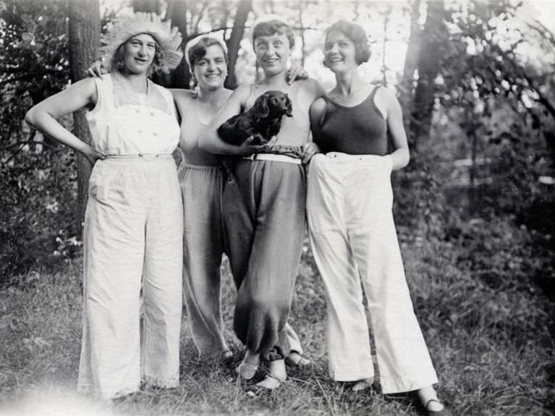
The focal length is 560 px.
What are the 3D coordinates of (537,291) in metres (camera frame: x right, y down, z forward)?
(1.88, 0.60, 4.05)

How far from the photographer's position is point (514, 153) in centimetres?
437

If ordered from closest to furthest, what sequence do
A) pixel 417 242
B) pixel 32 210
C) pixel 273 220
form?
pixel 273 220, pixel 32 210, pixel 417 242

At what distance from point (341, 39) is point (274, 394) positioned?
80.4 inches

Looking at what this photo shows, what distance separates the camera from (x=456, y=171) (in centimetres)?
509

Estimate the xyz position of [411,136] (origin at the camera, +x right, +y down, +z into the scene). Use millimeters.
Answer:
(1201, -643, 5003)

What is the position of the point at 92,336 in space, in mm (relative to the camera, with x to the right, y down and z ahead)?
(-990, 684, 2964)

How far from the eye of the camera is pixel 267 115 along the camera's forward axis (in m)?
3.02

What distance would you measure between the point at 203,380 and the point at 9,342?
4.08 ft

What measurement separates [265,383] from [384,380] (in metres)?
0.69

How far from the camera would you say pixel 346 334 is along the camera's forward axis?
3089mm

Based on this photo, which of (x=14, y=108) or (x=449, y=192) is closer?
(x=14, y=108)

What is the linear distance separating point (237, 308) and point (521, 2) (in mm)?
2533

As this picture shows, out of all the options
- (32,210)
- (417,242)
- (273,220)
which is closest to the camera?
(273,220)

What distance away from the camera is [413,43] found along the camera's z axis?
12.7 feet

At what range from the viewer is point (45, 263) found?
3.79m

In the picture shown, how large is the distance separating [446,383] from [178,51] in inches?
100

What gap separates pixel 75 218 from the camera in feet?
12.6

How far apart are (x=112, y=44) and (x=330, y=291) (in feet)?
5.97

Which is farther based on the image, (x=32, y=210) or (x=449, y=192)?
(x=449, y=192)

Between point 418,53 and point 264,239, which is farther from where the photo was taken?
point 418,53

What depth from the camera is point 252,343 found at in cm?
315

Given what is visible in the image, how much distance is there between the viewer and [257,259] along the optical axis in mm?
3097
